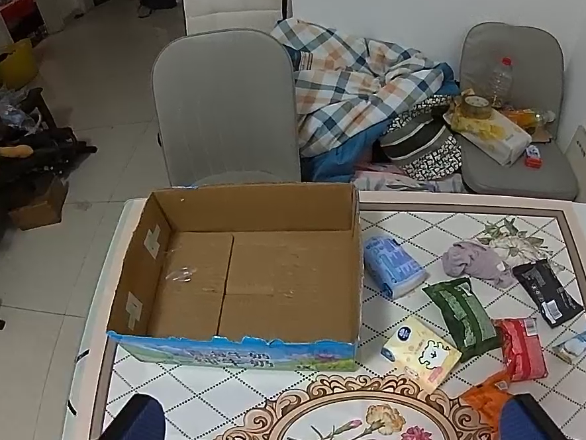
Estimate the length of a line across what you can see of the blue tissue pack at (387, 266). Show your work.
Physical span: about 6.8 cm
Edge pixels: (373, 281), (405, 250)
Span in the image = sqrt((405 - 373)^2 + (281 - 250)^2) = 45 px
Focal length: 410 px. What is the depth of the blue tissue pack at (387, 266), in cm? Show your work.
Depth = focal length * physical span / span in the image = 410 * 6.8 / 45 = 62.0 cm
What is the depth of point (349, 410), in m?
0.528
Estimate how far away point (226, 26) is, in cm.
126.8
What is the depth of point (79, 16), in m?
3.173
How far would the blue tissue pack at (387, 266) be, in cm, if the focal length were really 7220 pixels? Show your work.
Depth = focal length * physical span / span in the image = 7220 * 6.8 / 45 = 1091.0 cm
